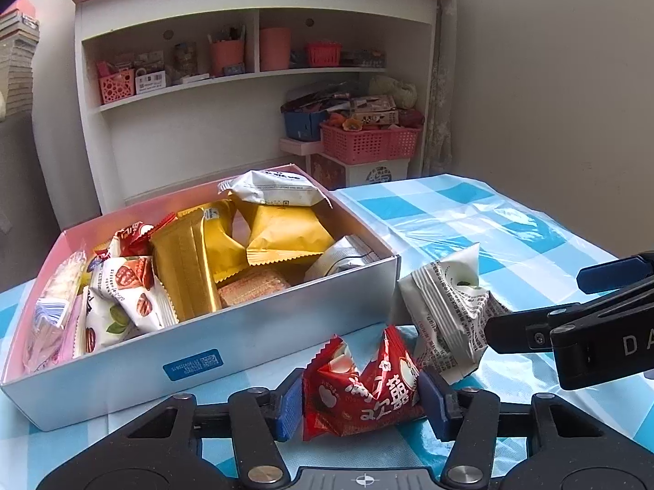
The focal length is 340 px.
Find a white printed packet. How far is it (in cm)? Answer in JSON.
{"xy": [446, 299], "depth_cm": 16.9}
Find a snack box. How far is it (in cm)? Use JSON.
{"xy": [191, 353], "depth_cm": 15.4}
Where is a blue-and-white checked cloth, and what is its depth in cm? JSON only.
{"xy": [532, 260], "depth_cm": 28.9}
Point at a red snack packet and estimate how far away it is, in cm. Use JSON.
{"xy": [344, 402], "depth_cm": 12.9}
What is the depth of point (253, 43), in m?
0.767
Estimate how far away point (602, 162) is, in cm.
66.3
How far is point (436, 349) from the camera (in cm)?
16.7
